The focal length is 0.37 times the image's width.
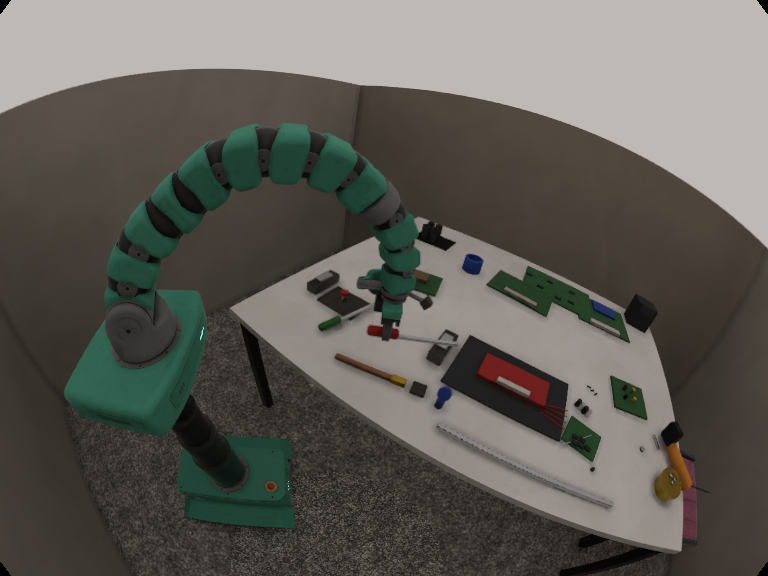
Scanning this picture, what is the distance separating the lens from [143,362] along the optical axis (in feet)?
1.34

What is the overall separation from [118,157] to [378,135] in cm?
213.0

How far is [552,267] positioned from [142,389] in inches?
96.91

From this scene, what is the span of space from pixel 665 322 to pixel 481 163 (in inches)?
81.57

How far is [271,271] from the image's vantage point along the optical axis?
243.8 centimetres

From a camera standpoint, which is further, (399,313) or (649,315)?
(649,315)

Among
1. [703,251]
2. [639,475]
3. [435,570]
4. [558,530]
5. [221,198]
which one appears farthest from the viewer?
[703,251]

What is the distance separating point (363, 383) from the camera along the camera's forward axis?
2.851ft

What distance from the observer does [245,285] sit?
223.3cm

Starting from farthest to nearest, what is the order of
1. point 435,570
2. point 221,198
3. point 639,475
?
point 435,570
point 639,475
point 221,198

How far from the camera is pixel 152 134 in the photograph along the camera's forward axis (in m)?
1.07

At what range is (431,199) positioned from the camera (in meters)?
2.38

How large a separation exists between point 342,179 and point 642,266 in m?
2.33

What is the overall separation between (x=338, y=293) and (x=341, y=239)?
202.2 centimetres

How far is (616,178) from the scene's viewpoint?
1.44 meters

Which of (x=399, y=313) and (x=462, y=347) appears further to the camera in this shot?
(x=462, y=347)

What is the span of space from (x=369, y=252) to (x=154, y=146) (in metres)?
1.47

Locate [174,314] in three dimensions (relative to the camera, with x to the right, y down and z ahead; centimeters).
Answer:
(-48.6, 6.1, 53.3)

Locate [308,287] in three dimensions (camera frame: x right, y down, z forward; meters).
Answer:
(-0.330, -0.002, 1.211)

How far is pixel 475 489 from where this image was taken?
3.936ft

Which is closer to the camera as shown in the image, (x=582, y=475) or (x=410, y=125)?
(x=582, y=475)

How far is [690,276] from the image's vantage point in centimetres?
127.4

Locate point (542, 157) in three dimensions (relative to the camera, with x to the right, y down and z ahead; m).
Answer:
(1.168, -0.961, 1.715)
